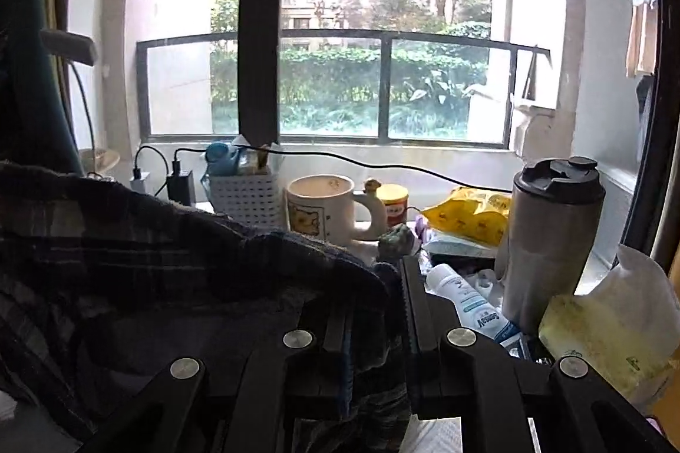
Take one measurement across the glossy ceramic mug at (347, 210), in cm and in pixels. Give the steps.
Physical span ≈ 13.1 cm
Edge pixels: (287, 210), (386, 210)
Apparent span = 386 - 287 = 99 px
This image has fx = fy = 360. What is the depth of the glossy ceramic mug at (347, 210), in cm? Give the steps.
Depth = focal length · physical span / apparent span = 360 · 13.1 / 99 = 47.6 cm
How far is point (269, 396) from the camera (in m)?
0.058
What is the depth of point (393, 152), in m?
2.183
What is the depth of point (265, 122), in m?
0.562
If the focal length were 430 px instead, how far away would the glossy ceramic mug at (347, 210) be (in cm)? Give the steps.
Depth = focal length · physical span / apparent span = 430 · 13.1 / 99 = 56.9 cm
